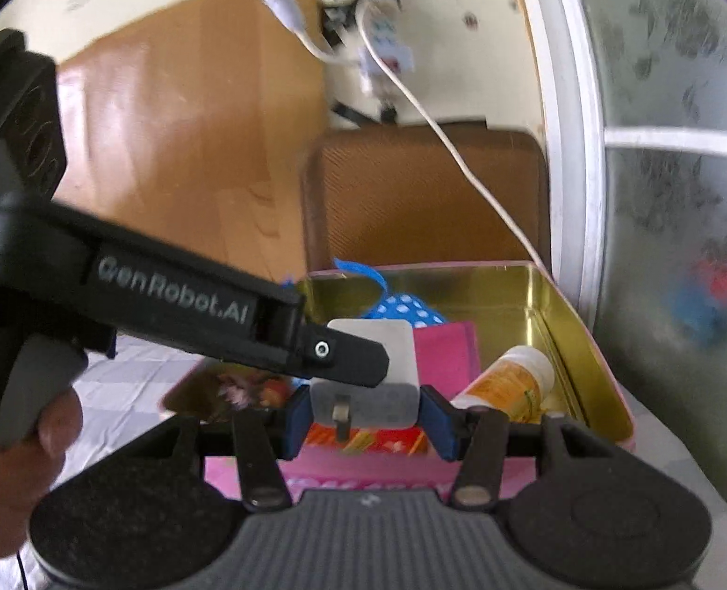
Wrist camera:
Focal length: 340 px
<question>Can you see a white charger block?</question>
<answer>Yes.</answer>
